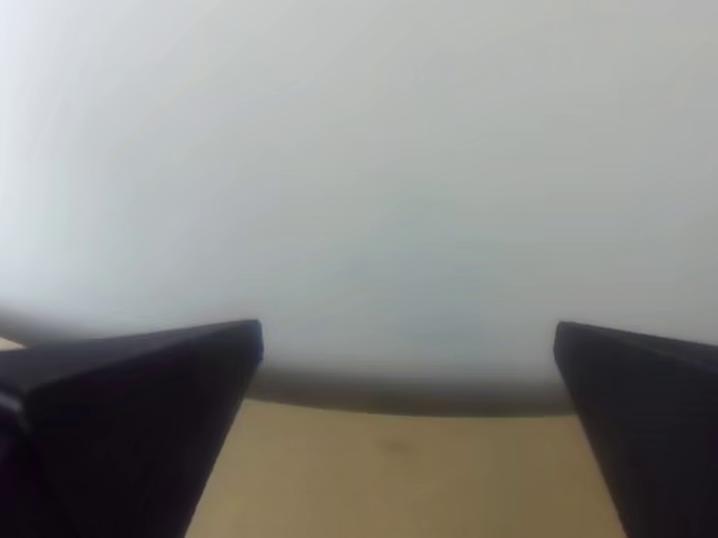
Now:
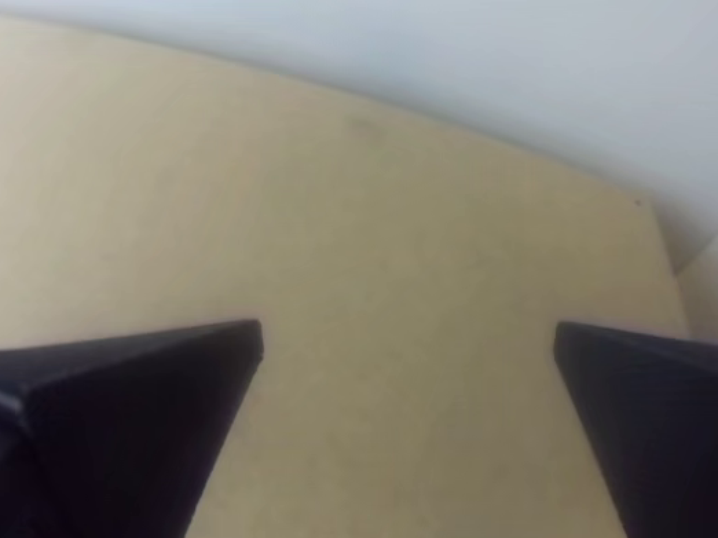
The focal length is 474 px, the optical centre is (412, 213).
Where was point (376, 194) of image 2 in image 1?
[419, 513]
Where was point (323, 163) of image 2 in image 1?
[370, 495]
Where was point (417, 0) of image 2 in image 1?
[418, 303]
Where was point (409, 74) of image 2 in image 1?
[428, 361]
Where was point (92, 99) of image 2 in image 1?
hidden
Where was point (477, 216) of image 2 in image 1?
[508, 505]
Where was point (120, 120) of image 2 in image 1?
hidden
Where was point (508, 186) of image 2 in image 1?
[532, 465]
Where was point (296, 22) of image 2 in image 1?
[316, 338]
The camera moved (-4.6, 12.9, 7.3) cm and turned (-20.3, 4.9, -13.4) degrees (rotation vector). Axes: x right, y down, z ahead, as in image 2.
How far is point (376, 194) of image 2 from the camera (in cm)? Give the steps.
Match in image 1: (419, 513)
Lens distortion: too large to triangulate
Estimated depth ≈ 34.6 cm
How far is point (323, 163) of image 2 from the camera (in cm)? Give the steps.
Match in image 1: (370, 495)
Lens distortion: too large to triangulate
Estimated depth ≈ 34.9 cm
